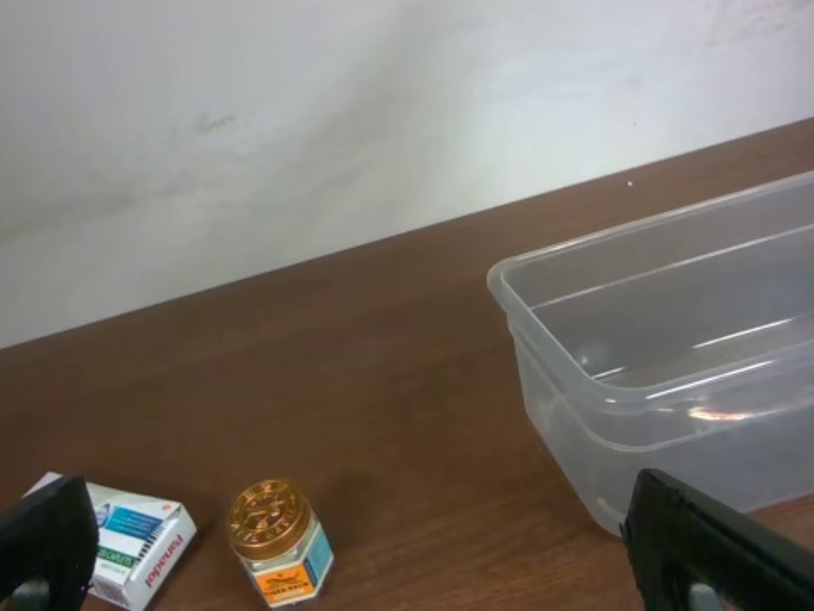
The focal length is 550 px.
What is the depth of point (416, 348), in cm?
43.7
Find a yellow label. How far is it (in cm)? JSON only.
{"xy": [284, 584], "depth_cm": 26.2}
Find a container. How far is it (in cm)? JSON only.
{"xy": [709, 321], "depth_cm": 34.7}
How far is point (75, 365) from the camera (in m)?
0.55
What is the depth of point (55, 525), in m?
0.08
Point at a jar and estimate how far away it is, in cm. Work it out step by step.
Position in the image: (275, 528)
Edges: (242, 563), (317, 522)
Apparent size = √((317 - 242)² + (563 - 522)²) = 85 px
Actual size ≈ 3.8 cm
Distance = focal length · actual size / apparent size = 550 · 3.8 / 85 = 24.6 cm
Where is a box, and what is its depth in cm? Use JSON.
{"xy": [144, 523], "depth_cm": 30.2}
